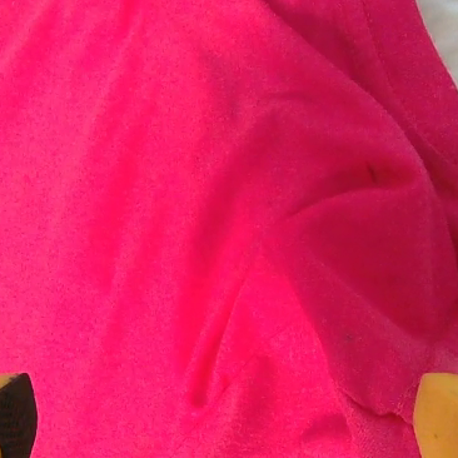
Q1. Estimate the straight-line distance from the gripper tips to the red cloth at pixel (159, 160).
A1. I'd put it at 14 centimeters.

